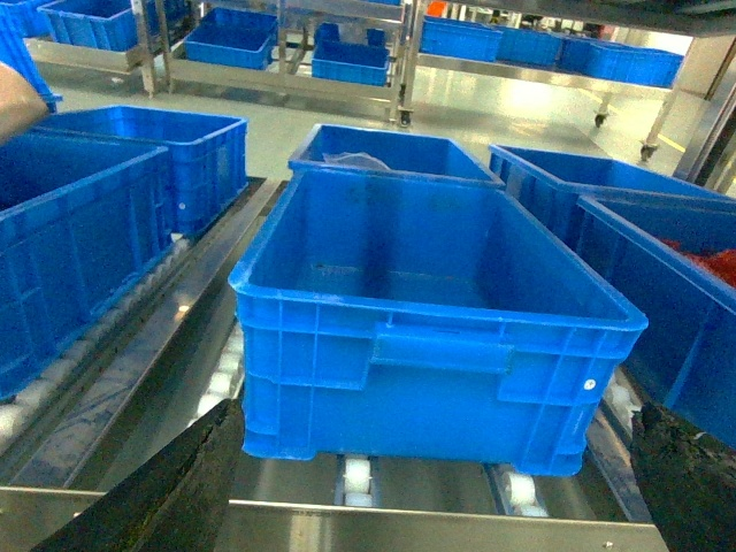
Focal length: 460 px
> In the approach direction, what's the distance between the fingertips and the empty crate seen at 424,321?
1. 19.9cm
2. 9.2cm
1.
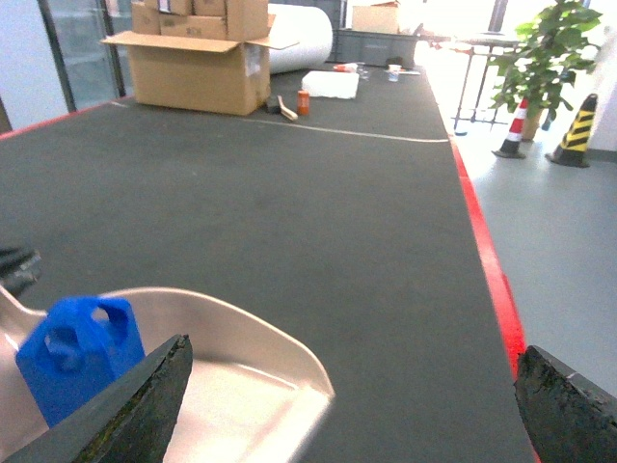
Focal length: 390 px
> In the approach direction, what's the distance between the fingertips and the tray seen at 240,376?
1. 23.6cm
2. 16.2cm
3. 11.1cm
3.
